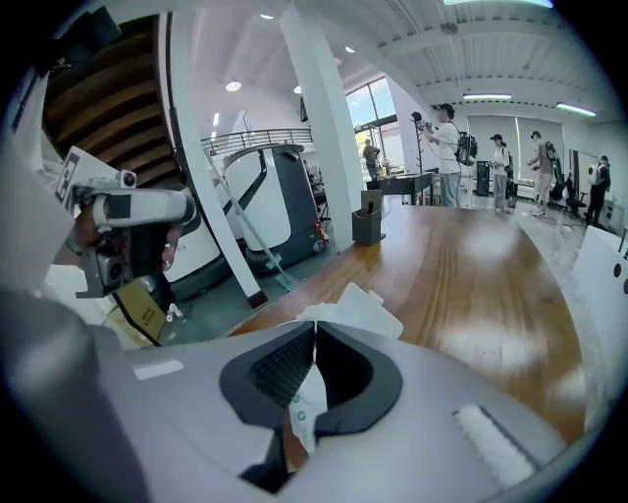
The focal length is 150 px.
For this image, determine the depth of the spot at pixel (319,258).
around 131.8 centimeters
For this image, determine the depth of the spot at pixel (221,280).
around 132.6 centimeters
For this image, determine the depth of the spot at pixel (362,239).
around 46.7 centimeters
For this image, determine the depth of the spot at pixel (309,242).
around 133.6 centimeters
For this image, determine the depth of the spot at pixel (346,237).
around 117.1 centimeters
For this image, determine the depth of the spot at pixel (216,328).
around 80.2 centimeters
